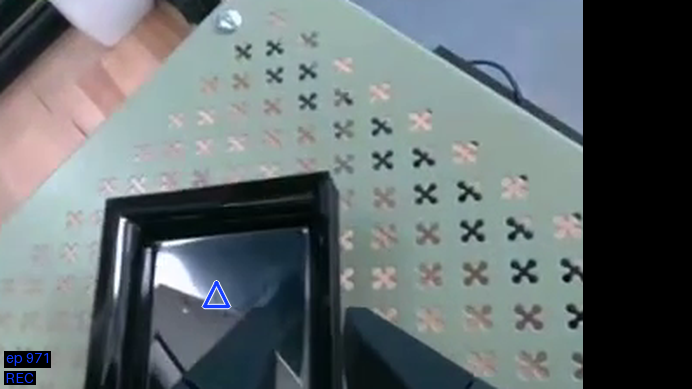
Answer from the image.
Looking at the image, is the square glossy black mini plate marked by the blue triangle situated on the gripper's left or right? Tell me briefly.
Left, that's it.
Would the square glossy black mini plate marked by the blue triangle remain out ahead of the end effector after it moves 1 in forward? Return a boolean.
True
